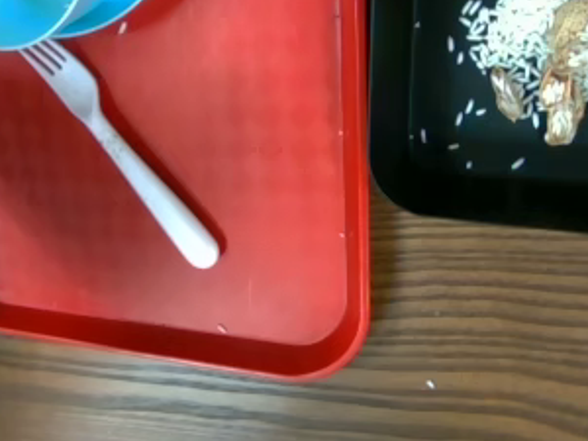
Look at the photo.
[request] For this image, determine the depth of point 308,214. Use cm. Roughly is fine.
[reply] 33
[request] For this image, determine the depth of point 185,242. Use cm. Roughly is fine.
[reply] 35
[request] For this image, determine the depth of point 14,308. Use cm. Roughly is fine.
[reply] 43
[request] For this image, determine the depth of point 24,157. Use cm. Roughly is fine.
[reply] 38
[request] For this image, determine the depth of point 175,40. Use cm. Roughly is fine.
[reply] 32
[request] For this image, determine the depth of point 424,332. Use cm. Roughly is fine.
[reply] 33
